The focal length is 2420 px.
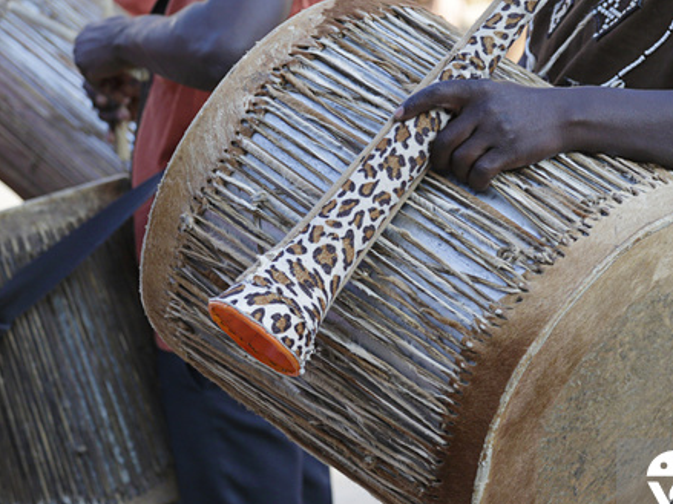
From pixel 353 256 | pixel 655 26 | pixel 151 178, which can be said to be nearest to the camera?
pixel 353 256

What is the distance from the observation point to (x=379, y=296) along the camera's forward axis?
2511 millimetres

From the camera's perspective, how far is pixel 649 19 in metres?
2.92

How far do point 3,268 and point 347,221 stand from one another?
2056 millimetres

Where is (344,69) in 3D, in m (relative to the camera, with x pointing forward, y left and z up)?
(2.77, -0.01, 0.21)

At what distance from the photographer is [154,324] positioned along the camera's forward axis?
3107mm

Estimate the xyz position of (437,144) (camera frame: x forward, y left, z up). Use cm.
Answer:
(246, -10, 11)

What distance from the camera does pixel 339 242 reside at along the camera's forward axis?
2.38 meters

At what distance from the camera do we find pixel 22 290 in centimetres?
428

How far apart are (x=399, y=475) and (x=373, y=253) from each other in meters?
0.26

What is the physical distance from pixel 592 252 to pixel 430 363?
21 cm

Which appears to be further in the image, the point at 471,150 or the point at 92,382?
the point at 92,382

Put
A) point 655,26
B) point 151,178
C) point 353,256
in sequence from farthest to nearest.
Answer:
point 151,178 > point 655,26 > point 353,256

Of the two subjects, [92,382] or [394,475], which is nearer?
[394,475]

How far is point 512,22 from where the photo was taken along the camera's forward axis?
2.57m

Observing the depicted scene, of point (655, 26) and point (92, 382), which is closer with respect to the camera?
point (655, 26)

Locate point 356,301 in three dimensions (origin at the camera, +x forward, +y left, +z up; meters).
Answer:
(2.53, -0.02, -0.05)

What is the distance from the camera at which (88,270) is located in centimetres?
443

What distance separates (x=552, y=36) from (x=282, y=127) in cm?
64

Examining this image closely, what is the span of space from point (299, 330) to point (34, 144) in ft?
9.01

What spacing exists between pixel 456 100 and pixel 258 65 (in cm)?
42

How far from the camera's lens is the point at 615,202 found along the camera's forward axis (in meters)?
2.45

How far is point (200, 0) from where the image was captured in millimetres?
4075
